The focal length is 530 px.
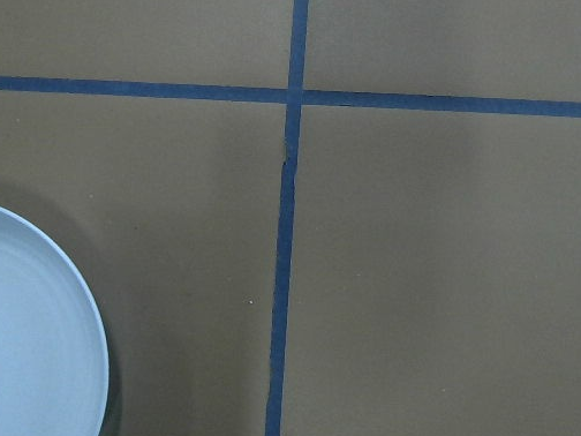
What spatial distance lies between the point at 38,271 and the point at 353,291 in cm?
21.4

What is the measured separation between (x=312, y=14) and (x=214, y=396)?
27.0 cm

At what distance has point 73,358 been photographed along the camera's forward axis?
1.178 ft

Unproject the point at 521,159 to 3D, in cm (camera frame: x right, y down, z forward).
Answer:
(15.5, -3.9, 35.9)

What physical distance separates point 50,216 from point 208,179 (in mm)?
114

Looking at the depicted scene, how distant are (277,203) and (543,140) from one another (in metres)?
0.18

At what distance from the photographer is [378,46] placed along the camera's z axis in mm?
365

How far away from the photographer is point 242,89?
367 mm

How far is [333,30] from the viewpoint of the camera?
1.201 ft

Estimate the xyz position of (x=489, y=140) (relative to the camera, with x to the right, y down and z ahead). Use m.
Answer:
(0.134, -0.053, 0.360)

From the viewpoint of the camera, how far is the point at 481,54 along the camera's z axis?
14.25 inches

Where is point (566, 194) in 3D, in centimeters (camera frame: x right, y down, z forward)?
(18.4, -1.6, 35.8)

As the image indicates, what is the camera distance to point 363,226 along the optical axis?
36.2 centimetres

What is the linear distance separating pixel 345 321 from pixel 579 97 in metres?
0.22

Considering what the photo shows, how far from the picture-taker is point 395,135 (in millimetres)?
363

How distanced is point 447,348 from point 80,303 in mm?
245

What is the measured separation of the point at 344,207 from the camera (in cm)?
36.3

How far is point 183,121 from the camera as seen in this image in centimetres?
36.8
